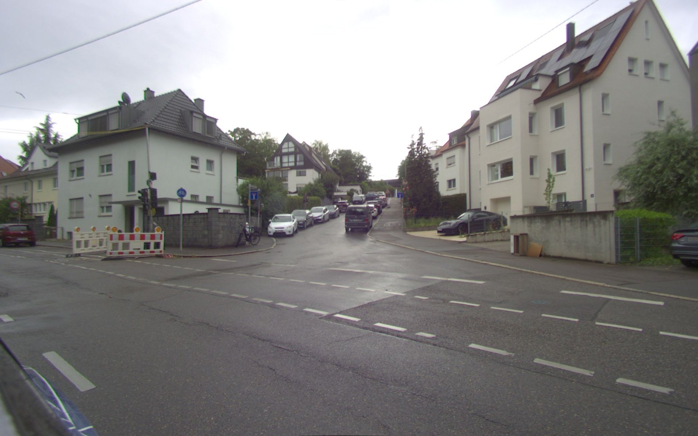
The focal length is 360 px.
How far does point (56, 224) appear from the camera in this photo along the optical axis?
3342cm

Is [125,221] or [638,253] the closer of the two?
[638,253]

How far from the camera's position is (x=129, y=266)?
40.0ft

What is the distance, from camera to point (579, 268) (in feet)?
31.7

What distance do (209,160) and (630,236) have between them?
88.8 feet

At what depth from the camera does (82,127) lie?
29.0 m

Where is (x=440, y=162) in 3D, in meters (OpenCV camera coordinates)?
(13.25, -7.22, 49.46)

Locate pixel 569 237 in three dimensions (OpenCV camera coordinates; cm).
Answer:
(743, 66, 1193)

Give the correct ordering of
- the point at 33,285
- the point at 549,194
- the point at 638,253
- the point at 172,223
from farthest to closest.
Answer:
the point at 549,194 → the point at 172,223 → the point at 638,253 → the point at 33,285

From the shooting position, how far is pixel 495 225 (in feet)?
72.3

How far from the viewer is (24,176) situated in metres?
45.1

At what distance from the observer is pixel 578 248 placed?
11.6m

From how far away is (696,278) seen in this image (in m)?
7.67

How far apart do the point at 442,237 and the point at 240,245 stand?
11.4 meters

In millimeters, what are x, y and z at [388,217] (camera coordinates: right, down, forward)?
(5122, 18, 41121)

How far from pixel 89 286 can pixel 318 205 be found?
37432 mm

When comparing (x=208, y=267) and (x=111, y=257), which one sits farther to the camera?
(x=111, y=257)

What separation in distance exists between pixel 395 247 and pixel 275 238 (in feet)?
31.7

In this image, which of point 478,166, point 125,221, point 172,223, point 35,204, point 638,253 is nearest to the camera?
point 638,253

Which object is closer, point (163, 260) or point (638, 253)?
point (638, 253)

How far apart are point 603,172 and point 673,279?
667 inches

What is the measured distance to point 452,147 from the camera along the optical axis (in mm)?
47730

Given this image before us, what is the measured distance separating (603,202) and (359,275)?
64.6 feet
